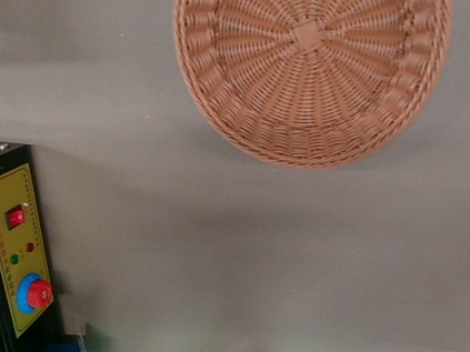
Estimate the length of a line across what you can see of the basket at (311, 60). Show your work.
True span ≈ 28.5 cm
Edges: (180, 64), (442, 64)
Span in the image = 442 - 180 = 262 px
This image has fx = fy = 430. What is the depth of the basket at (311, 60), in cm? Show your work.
Depth = focal length · true span / span in the image = 430 · 28.5 / 262 = 46.8 cm
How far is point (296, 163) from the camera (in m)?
0.516
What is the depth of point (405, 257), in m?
0.620
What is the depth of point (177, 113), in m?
0.559
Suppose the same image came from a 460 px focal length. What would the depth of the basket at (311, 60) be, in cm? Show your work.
Depth = focal length · true span / span in the image = 460 · 28.5 / 262 = 50.0 cm
